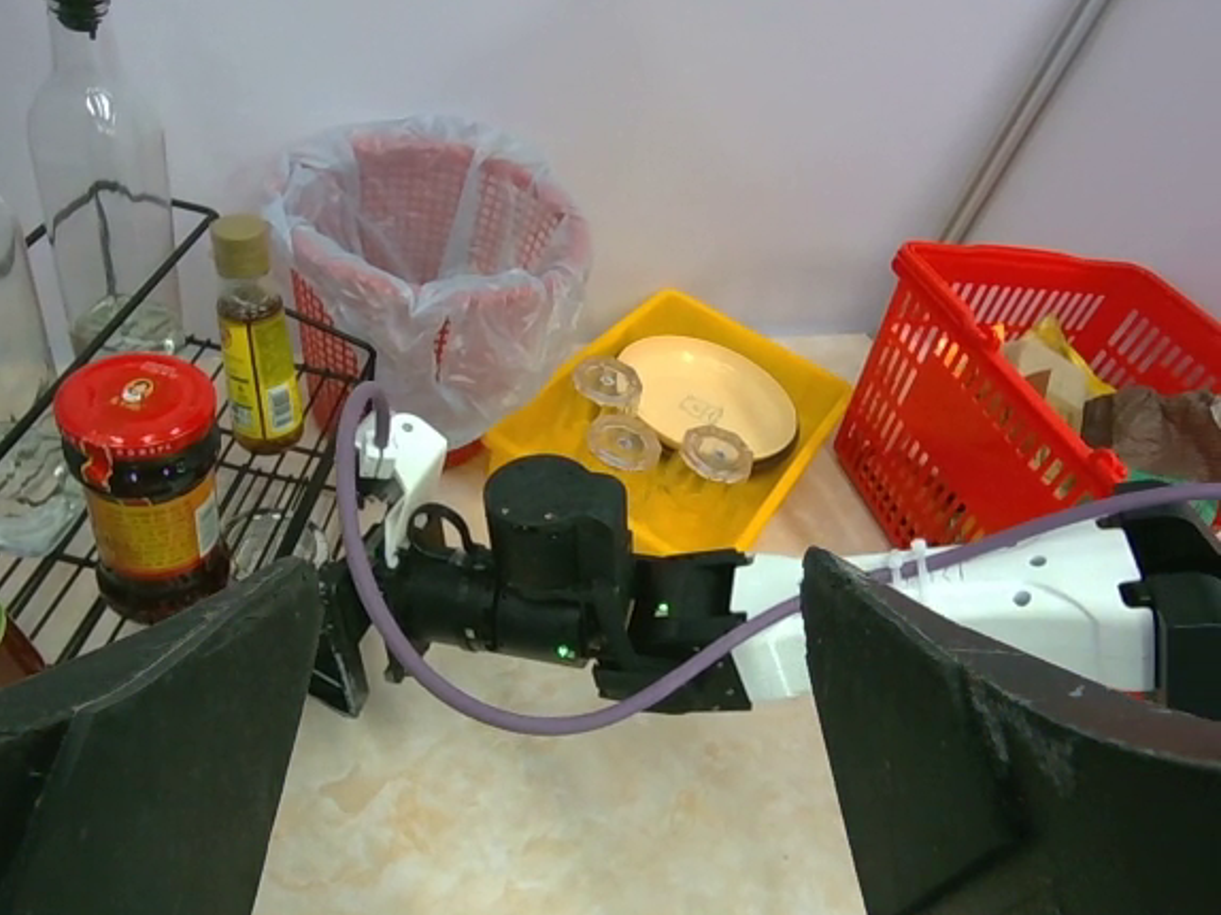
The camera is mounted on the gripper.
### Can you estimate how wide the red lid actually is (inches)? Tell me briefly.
About 2.6 inches, judging by the image.

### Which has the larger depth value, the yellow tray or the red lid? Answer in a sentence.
The yellow tray is farther.

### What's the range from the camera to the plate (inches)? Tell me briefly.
About 36.3 inches from the camera.

